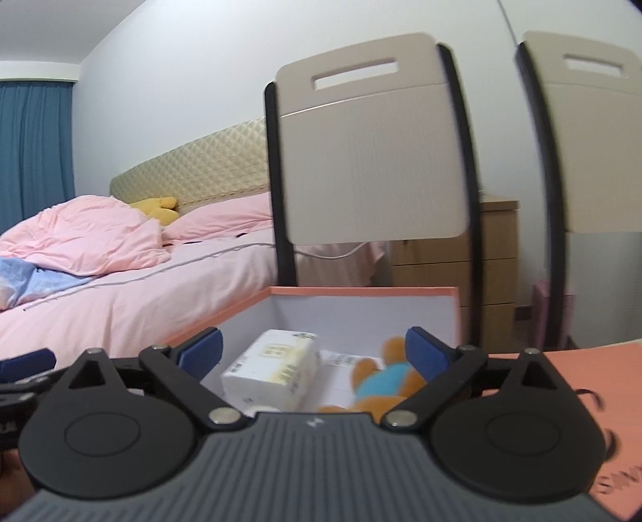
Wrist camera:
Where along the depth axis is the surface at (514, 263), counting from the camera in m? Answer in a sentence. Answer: I'd say 0.743 meters.
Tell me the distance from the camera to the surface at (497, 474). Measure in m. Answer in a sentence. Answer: It's 0.034 meters away.
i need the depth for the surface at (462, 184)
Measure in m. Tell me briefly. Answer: About 0.378 meters from the camera.
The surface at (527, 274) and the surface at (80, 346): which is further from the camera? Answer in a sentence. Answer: The surface at (527, 274) is the farther one.
